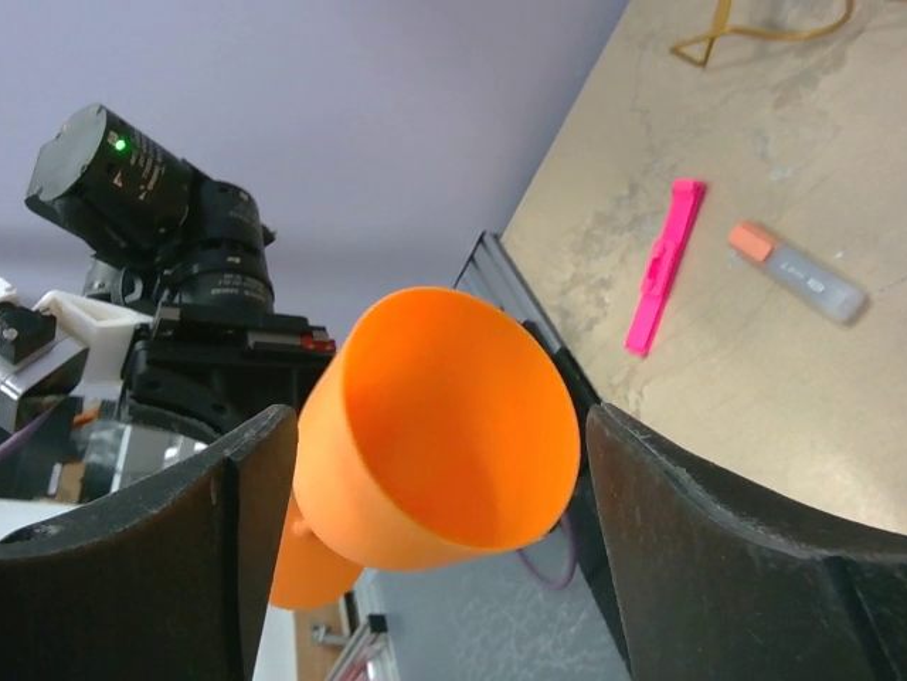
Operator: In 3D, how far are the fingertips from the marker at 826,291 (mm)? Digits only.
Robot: 366
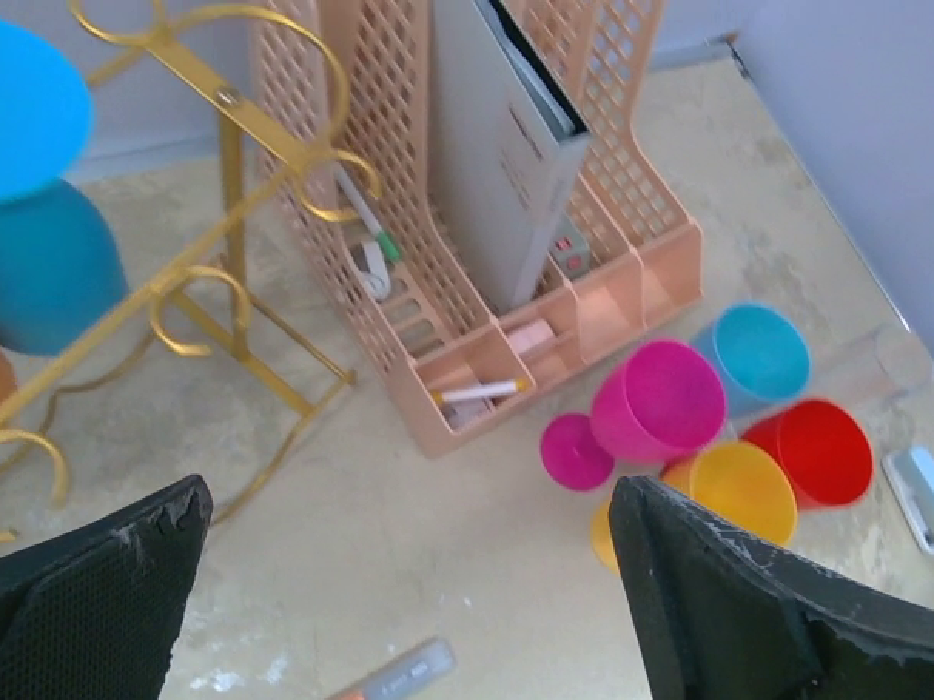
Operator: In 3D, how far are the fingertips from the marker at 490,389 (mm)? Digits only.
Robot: 399
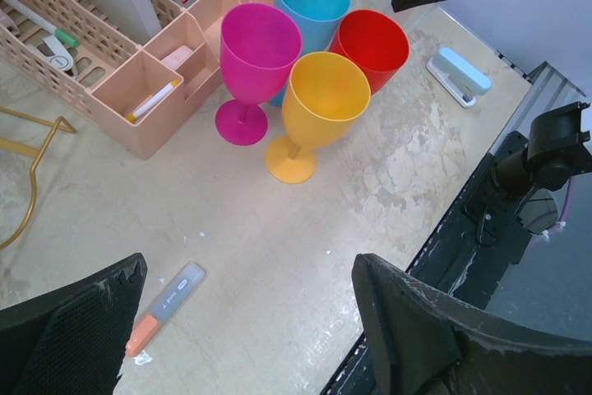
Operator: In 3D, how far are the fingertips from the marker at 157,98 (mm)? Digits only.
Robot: 335
